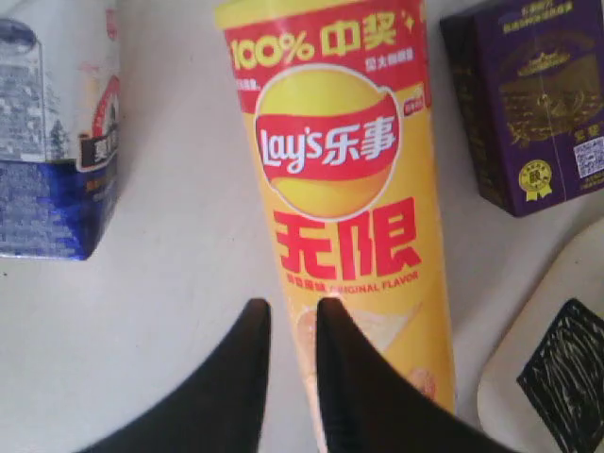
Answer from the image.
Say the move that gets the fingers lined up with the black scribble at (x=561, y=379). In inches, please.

right 4.5 inches and down 2.7 inches

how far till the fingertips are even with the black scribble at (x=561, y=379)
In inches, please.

2.4 inches

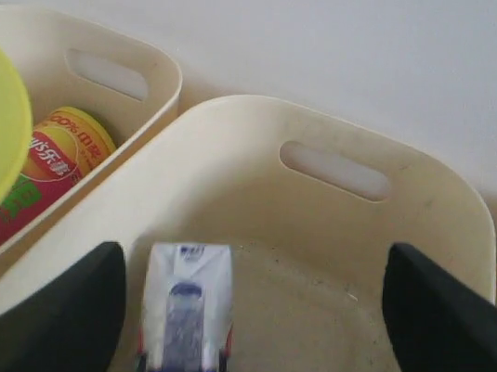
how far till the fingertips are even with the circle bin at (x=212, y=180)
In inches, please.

7.2 inches

